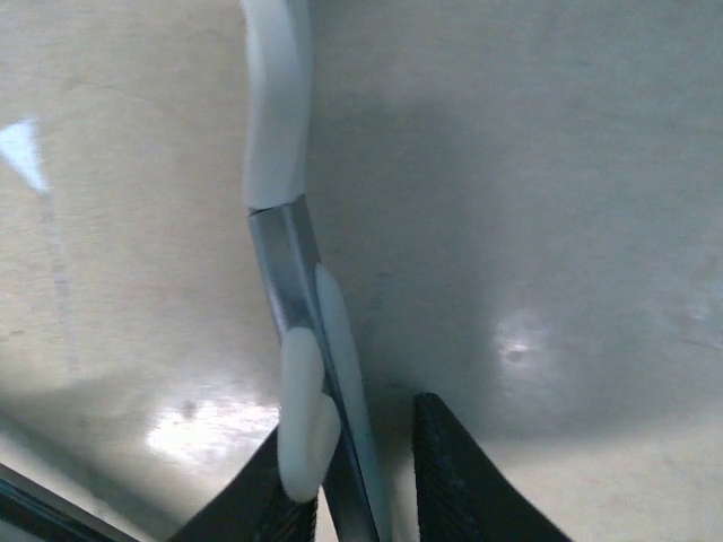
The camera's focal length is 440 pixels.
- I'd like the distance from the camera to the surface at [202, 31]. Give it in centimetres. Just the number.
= 7.5
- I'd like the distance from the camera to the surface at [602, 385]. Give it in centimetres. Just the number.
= 9.1
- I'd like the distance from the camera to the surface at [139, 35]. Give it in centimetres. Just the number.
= 7.6
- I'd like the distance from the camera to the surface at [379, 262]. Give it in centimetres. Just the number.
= 8.6
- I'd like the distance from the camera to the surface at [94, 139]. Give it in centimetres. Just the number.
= 8.1
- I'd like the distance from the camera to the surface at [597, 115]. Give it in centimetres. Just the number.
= 7.8
